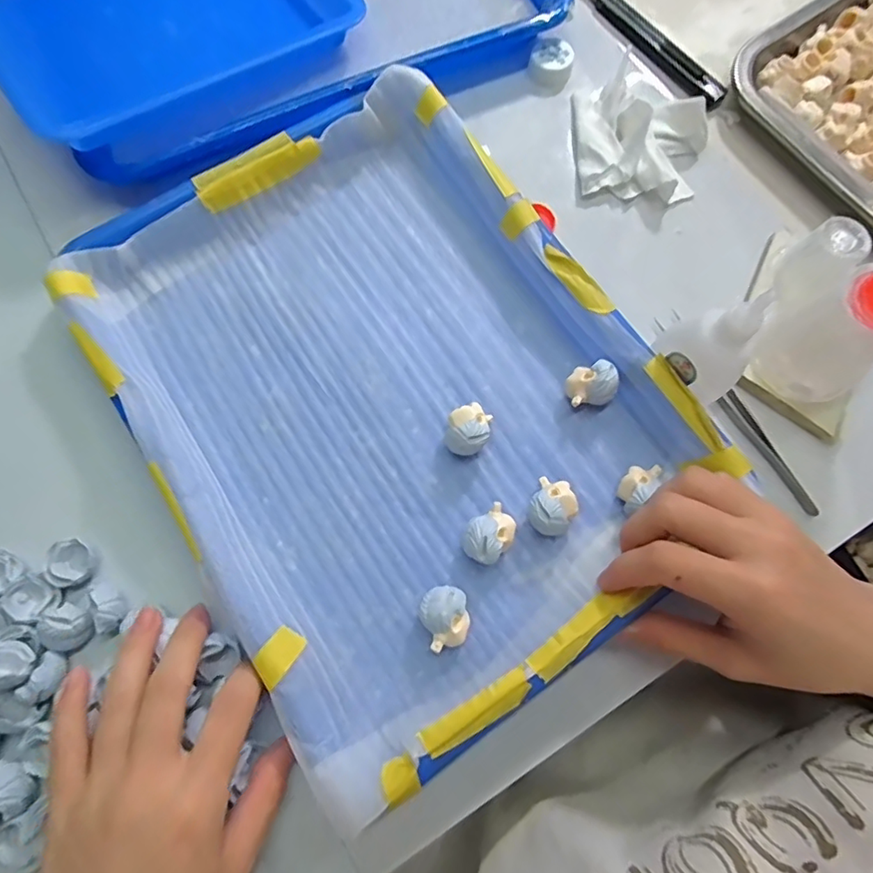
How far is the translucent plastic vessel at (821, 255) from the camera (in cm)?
30.8
